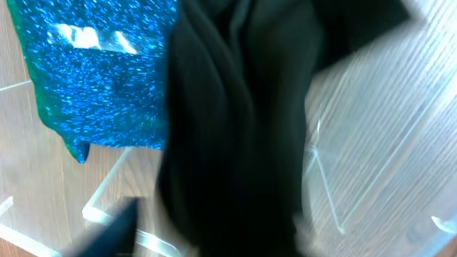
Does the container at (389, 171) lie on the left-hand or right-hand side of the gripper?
right
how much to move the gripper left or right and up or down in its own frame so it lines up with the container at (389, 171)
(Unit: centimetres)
16.3 right, 7.7 down
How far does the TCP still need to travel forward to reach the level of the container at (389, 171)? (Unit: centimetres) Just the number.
11.9
